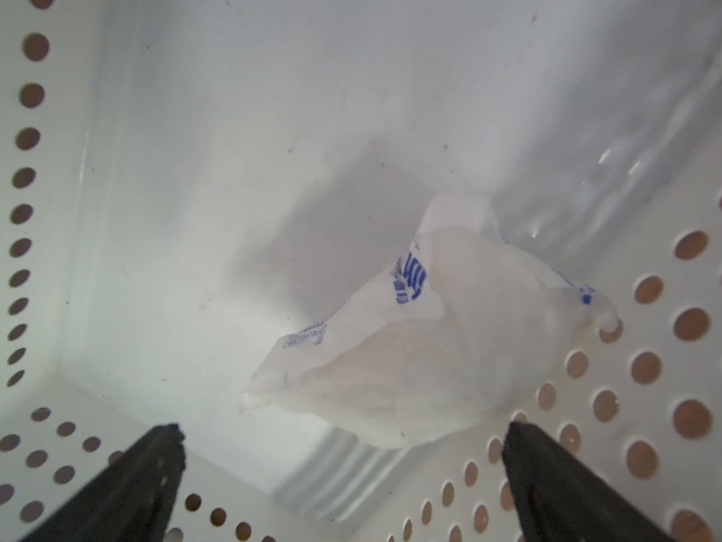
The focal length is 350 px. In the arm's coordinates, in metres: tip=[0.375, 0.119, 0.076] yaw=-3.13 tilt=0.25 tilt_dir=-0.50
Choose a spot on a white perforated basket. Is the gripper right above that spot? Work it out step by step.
White perforated basket: pixel (140, 135)
Going straight down, the gripper lands at: (367, 324)
Gap right in the image ≈ -0.092 m
Gap up in the image ≈ 0.071 m
Image right, in the arm's axes = (cos(yaw), sin(yaw)) = (cos(-3.13), sin(-3.13)) = (-1.000, -0.012)
Image up, in the arm's axes = (-sin(yaw), cos(yaw)) = (0.012, -1.000)
Move = gap right × image right + gap up × image up = -0.092 × (-1.000, -0.012) + 0.071 × (0.012, -1.000) = (0.093, -0.070) m
New position = tip + move = (0.375, 0.119) + (0.093, -0.070) = (0.468, 0.049) m
Length of the move = √(0.093² + (-0.070)²) = 0.116 m
Lined up (within 0.02 m)? 0.116 ≥ 0.02, so no
